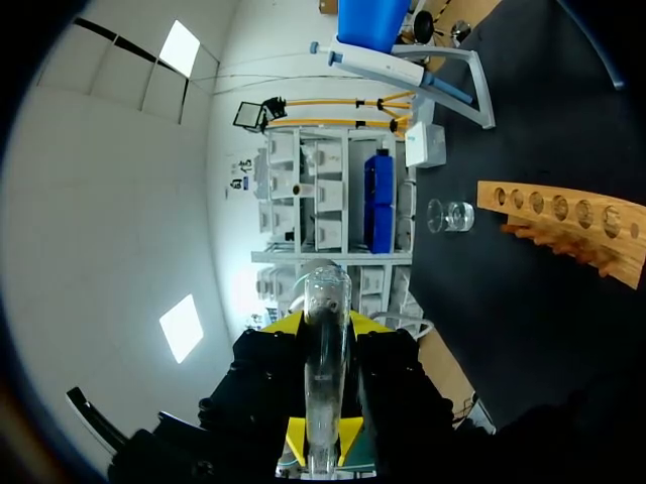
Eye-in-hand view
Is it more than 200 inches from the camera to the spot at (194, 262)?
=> no
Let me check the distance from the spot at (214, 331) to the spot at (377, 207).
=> I get 258.2 centimetres.
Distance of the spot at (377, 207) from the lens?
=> Its depth is about 174.6 centimetres.
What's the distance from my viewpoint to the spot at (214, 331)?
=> 241.2 centimetres from the camera.
